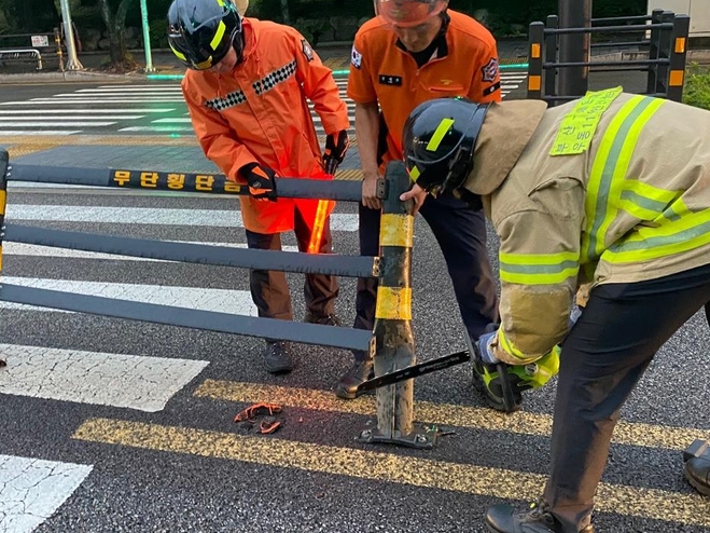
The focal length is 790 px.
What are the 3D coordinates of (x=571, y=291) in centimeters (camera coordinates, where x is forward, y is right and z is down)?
(223, 59, 7)

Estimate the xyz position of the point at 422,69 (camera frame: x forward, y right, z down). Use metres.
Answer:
(3.31, 0.28, -0.81)

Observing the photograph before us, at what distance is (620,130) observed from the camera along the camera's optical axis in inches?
84.4

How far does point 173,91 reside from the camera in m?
17.5

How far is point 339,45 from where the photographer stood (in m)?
26.2

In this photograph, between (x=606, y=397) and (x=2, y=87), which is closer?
(x=606, y=397)

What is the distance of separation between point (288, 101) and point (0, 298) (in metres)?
1.77

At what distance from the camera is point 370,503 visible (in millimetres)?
2825

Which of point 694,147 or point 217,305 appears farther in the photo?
point 217,305

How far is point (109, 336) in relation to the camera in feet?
14.6

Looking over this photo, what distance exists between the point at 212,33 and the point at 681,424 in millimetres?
2525

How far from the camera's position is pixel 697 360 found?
12.8ft

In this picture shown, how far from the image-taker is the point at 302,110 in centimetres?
385

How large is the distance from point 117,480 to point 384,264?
133 cm

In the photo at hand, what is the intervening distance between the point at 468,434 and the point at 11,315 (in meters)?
3.04

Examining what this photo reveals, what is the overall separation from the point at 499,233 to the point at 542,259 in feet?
0.53

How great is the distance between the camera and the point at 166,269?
18.8ft

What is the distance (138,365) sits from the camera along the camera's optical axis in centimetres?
404

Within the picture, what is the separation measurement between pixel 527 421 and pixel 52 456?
1.97m

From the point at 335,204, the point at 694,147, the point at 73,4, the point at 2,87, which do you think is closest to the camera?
the point at 694,147

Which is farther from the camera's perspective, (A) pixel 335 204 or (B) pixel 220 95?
(A) pixel 335 204

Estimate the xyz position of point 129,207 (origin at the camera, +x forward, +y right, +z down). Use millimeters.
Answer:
(7433, -2145, -559)

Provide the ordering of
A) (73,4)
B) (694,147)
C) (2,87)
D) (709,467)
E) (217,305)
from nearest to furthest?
(694,147), (709,467), (217,305), (2,87), (73,4)
